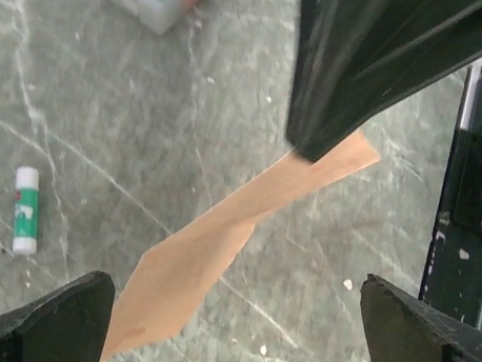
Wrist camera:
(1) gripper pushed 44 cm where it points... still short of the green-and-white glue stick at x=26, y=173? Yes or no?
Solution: No
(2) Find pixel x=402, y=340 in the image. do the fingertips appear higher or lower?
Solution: Higher
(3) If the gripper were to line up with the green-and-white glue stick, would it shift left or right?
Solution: Left
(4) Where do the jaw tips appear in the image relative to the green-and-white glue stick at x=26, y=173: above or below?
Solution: Below
